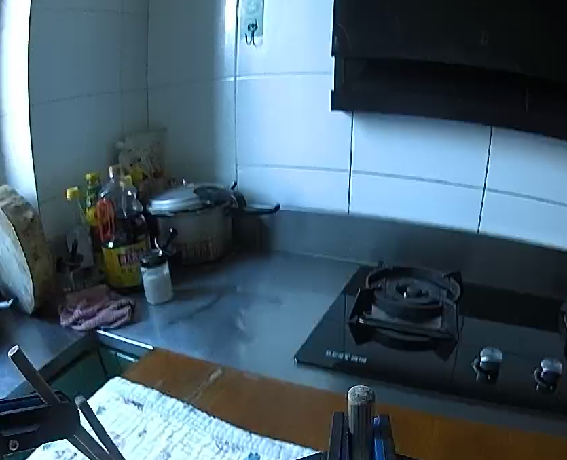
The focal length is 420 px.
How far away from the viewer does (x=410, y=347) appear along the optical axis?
0.685 m

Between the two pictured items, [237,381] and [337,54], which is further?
[337,54]

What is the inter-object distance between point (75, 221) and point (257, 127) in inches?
21.38

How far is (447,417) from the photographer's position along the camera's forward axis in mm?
500

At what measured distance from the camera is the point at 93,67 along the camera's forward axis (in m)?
1.019

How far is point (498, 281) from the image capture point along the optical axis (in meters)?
0.903

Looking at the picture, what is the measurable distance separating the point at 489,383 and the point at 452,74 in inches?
24.92

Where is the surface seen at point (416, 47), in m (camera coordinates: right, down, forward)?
(0.255, -0.395, 0.790)

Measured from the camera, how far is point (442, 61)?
2.546 feet

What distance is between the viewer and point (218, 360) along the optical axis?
2.218 ft

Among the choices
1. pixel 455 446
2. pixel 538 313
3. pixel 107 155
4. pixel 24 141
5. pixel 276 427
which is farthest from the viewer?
pixel 107 155

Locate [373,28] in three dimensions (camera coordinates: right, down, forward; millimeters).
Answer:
(170, -445, 817)

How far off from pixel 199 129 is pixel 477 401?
39.54 inches

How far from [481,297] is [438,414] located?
412 mm

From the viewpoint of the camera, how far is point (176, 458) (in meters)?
0.450

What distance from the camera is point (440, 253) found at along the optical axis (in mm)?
955

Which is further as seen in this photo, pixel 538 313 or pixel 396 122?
pixel 396 122

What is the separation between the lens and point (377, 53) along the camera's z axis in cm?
83.1

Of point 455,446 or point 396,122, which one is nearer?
point 455,446

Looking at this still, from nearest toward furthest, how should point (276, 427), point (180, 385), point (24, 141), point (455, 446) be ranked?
point (455, 446)
point (276, 427)
point (180, 385)
point (24, 141)

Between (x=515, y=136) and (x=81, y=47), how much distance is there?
3.625 feet

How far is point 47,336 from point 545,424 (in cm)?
94.3

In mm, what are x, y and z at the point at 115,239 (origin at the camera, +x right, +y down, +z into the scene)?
(-388, 7, 912)
